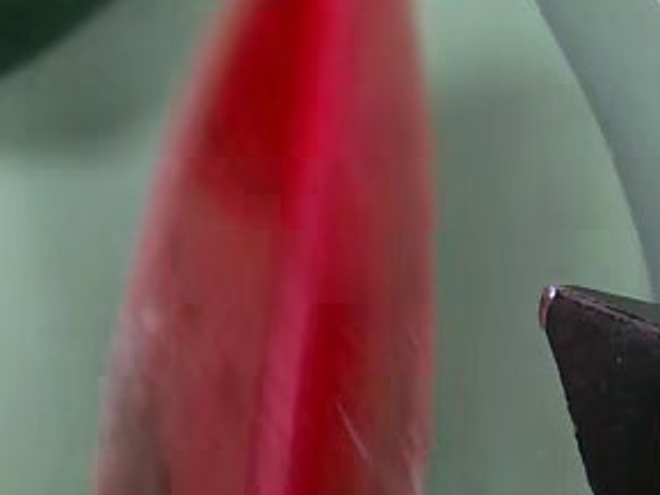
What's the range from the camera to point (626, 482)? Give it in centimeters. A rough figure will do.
Roughly 9 centimeters.
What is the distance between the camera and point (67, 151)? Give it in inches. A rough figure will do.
Somewhere near 6 inches.
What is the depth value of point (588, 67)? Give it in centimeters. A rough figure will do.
Approximately 17 centimeters.
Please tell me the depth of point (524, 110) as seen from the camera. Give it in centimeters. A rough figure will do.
It's about 17 centimeters away.
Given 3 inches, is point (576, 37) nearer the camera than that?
No
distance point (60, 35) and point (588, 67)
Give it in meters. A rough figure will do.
It comes to 0.09 meters.
